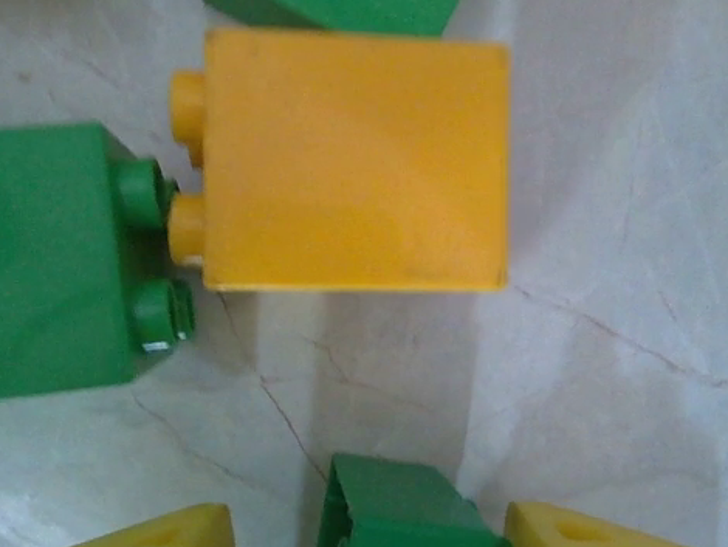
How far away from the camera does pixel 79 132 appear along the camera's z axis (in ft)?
0.23

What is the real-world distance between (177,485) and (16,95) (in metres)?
0.07

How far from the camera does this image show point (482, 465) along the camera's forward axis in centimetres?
10.9

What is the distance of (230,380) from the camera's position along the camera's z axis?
103mm

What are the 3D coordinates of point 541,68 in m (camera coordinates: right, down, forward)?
(0.032, -0.037, 0.113)

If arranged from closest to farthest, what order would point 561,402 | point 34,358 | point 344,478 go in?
1. point 34,358
2. point 344,478
3. point 561,402

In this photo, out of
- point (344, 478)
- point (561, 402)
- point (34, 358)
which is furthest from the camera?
point (561, 402)

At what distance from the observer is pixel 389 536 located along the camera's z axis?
0.07 m

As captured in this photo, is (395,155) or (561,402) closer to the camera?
(395,155)

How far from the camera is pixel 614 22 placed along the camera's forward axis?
4.52 inches

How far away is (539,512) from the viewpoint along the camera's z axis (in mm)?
83

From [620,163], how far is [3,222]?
101 mm

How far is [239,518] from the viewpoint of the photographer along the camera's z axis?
0.338 ft

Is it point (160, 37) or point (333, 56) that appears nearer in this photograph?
point (333, 56)

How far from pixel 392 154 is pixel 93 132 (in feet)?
0.12

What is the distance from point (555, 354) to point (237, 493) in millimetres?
62

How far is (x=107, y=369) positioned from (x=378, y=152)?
4.2 cm

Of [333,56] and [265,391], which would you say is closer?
[333,56]

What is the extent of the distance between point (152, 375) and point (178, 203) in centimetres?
3.9

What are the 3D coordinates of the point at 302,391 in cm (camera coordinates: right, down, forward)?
(-1.1, 2.1, 10.5)

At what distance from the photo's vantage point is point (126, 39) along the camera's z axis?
0.337 ft

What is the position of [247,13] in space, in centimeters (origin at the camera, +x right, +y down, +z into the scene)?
(-1.9, -4.2, 10.0)

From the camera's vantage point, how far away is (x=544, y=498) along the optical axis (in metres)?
0.11
